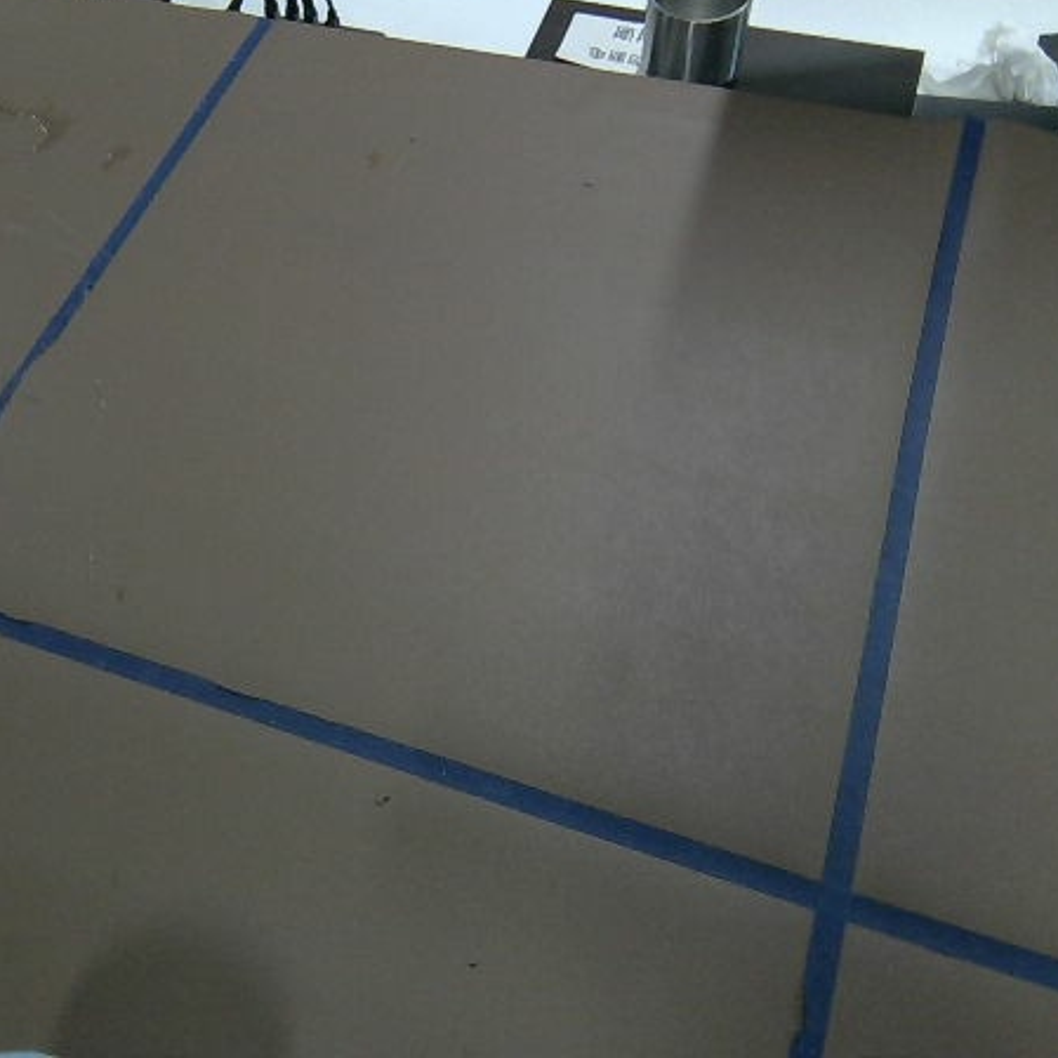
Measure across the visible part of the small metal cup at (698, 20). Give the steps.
Actual span ≈ 5.5 cm
Edge pixels: (646, 13), (746, 28)
Span in the image = √((746 - 646)² + (28 - 13)²) = 101 px
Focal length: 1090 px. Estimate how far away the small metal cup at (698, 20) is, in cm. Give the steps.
Depth = focal length · actual span / span in the image = 1090 · 5.5 / 101 = 59.4 cm
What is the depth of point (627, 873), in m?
0.38
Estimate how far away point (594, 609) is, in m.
0.44
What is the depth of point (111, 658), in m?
0.44
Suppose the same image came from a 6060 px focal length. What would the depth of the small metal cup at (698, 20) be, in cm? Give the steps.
Depth = focal length · actual span / span in the image = 6060 · 5.5 / 101 = 330.0 cm
